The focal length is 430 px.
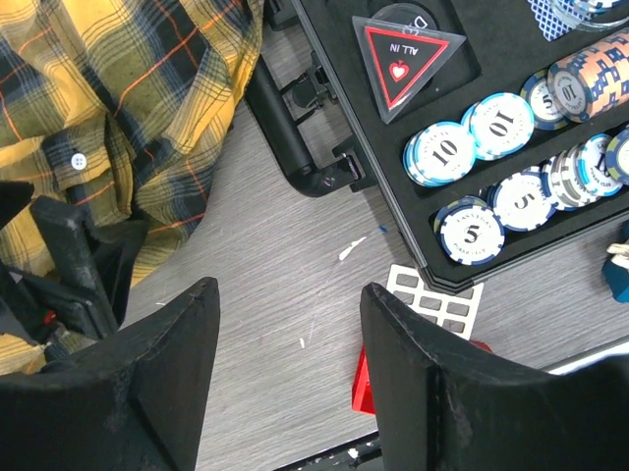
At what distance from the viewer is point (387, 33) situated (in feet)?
0.888

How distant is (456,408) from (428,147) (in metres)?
0.241

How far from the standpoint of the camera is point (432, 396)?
7.3 cm

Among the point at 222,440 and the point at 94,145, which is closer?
the point at 94,145

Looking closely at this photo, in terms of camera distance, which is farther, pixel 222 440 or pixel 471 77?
pixel 222 440

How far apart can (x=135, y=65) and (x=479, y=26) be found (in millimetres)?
226

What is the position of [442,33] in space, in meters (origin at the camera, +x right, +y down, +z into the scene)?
(0.079, -0.125, 0.267)

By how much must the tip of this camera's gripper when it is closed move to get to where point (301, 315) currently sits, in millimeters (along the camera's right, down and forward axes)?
(-2, 46, 201)

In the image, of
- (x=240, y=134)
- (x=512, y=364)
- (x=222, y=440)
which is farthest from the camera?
(x=222, y=440)

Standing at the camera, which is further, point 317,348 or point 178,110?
point 317,348

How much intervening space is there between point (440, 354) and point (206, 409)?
33.4cm

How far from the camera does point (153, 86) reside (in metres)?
0.286

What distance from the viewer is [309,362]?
35.5cm

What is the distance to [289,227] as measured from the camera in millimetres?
341

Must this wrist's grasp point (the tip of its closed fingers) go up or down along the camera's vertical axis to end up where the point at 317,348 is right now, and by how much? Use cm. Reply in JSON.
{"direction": "down", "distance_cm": 7.5}

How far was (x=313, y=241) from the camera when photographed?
1.120ft

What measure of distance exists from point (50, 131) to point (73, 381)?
35.1 cm

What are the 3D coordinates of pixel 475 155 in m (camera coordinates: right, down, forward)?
(0.104, -0.052, 0.280)

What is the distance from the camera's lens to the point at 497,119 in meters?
0.279

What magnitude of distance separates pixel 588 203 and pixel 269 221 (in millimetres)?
223

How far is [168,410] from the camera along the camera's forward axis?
0.291ft

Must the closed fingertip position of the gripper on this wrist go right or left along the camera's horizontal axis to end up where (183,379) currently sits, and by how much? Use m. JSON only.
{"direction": "left", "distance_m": 0.022}

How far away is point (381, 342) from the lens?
0.113 meters

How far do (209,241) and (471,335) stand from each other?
0.735 ft

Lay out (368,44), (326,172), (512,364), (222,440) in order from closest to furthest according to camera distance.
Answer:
(512,364)
(368,44)
(326,172)
(222,440)

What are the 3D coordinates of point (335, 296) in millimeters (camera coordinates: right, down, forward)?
(17, 50, 346)

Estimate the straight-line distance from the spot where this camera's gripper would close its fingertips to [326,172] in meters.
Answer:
0.164
